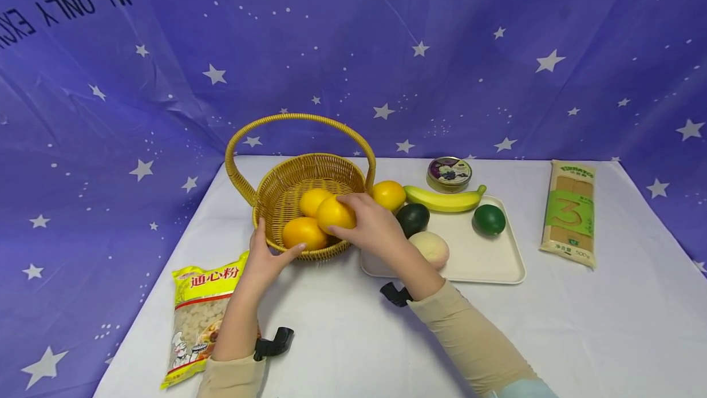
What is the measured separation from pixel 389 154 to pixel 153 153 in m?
0.512

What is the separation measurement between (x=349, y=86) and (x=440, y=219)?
36.3 centimetres

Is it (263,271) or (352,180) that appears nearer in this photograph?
(263,271)

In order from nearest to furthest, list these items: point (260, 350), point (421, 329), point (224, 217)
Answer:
point (260, 350) → point (421, 329) → point (224, 217)

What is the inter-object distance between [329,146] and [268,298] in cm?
40.8

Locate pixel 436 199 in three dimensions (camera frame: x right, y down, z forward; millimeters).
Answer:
(177, 2, 569)

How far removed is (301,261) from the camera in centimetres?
53.0

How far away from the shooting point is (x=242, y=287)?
397 mm

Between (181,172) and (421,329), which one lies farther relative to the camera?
(181,172)

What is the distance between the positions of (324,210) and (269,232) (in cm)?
16.3

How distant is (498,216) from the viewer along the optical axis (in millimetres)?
526

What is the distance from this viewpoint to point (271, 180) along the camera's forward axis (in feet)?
1.933

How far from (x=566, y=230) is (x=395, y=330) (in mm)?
401

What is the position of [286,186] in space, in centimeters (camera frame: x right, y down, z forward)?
(-15.8, -3.4, 63.9)

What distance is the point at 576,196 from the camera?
0.580 metres

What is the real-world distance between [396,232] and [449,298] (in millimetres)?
114

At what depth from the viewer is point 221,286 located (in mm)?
458

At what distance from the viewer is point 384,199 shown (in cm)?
54.8

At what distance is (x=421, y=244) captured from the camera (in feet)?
1.543

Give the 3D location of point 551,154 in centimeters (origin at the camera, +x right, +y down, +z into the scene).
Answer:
(50.3, -12.5, 68.0)

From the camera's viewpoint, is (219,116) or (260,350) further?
(219,116)

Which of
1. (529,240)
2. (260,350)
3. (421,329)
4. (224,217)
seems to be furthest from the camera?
(224,217)

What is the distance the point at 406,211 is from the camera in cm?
52.5
